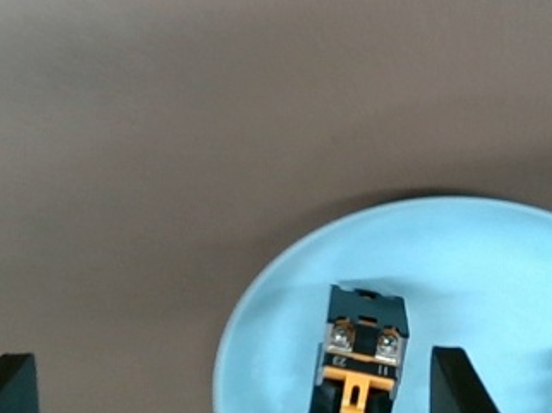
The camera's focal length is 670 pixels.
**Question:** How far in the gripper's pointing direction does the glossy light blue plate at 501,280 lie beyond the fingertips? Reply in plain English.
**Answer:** 0.072 metres in the pointing direction.

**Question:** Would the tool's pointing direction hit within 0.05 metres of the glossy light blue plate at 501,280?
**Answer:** no

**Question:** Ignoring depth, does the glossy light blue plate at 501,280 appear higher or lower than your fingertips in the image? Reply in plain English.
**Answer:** In the image, the glossy light blue plate at 501,280 appears higher than the fingertips.

